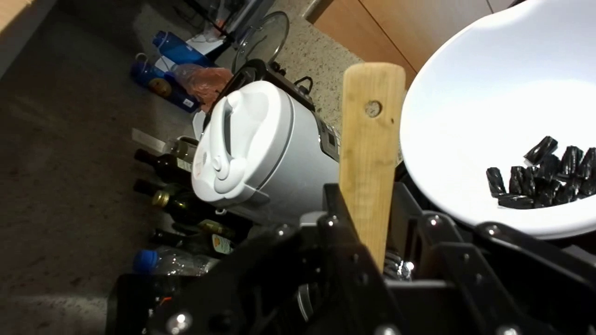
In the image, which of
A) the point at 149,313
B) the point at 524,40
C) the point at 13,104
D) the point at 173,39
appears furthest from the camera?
the point at 173,39

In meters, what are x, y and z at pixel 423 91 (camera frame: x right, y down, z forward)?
(0.166, -0.105, 0.464)

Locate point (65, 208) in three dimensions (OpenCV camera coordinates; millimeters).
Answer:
(-443, 76, 645)

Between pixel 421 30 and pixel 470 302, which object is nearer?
pixel 470 302

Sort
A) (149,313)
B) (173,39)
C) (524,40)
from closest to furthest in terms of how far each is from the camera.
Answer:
(524,40) → (149,313) → (173,39)

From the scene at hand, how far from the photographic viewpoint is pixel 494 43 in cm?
44.4

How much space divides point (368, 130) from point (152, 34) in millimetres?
1600

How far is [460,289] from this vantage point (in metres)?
0.085

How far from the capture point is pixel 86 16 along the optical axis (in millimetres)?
1400

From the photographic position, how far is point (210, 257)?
0.695 m

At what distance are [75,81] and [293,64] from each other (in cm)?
64.7

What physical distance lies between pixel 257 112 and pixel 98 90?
0.731 m

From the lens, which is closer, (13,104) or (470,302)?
(470,302)

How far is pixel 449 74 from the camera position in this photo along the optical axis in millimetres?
464

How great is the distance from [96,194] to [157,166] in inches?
6.88

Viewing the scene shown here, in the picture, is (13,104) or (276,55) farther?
(276,55)

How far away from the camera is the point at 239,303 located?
89 millimetres

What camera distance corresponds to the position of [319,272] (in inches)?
4.86

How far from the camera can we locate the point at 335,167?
2.187 ft

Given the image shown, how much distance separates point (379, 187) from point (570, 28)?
418 millimetres

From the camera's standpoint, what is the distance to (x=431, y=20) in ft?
4.372

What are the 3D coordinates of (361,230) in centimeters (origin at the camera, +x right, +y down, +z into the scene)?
(2.8, 2.9, 16.0)

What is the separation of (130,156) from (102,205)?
235 mm
